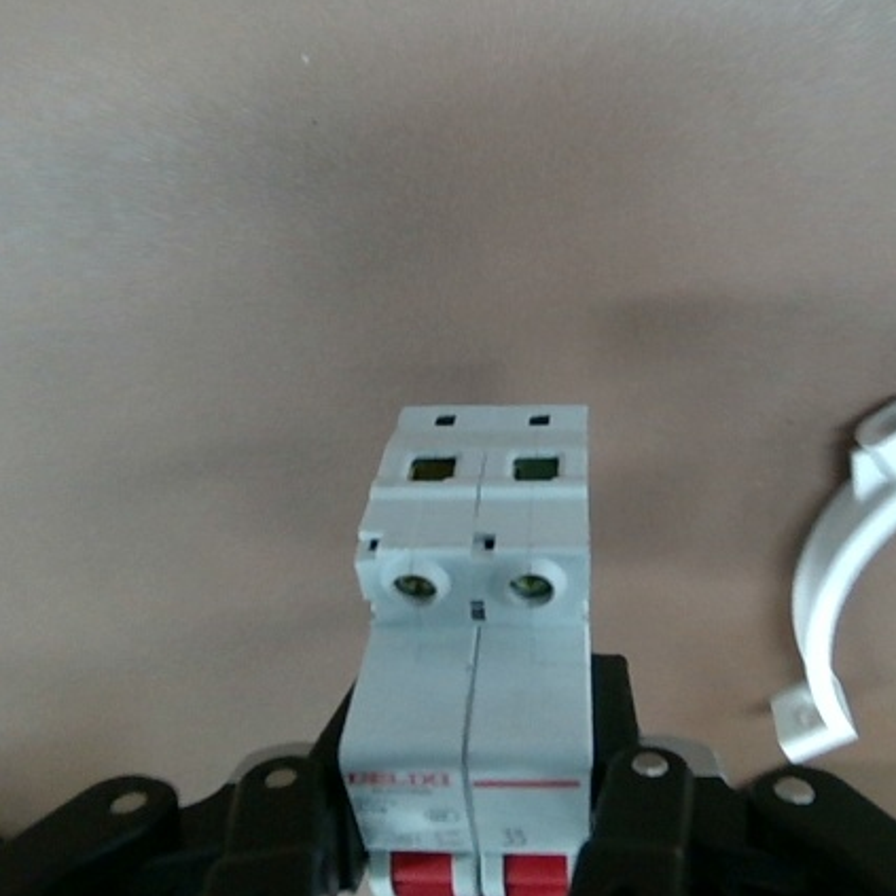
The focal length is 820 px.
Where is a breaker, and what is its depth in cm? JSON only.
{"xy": [467, 738], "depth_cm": 12.1}
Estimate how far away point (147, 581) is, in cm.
26.0
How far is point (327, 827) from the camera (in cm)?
10.5
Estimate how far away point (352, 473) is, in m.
0.24
